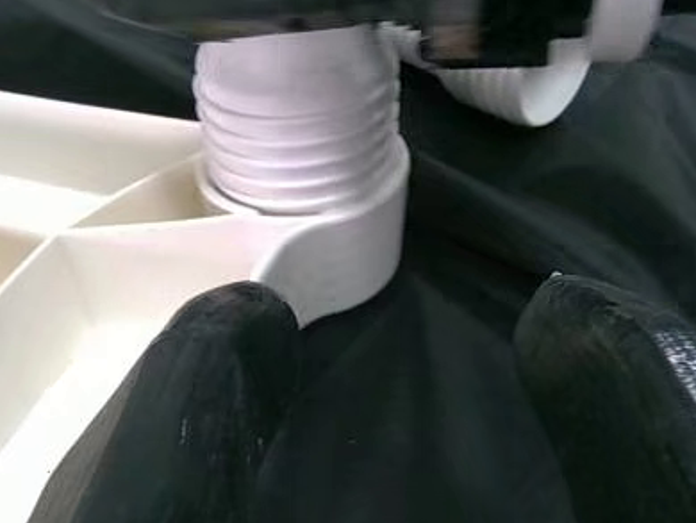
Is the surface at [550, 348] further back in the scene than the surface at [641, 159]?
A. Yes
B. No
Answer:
B
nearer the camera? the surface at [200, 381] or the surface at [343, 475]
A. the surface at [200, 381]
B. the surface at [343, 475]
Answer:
A
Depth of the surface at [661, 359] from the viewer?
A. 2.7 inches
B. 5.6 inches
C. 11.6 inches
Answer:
A
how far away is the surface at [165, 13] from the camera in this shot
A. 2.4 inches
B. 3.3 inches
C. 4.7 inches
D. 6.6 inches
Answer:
C
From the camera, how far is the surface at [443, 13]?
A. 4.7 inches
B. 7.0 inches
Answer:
A
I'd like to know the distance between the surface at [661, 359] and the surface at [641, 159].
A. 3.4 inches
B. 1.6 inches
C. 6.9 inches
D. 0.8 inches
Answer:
C
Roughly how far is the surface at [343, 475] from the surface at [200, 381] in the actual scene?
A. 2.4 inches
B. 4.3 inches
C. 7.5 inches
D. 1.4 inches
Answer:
B
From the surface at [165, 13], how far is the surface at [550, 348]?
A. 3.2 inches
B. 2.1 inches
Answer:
A
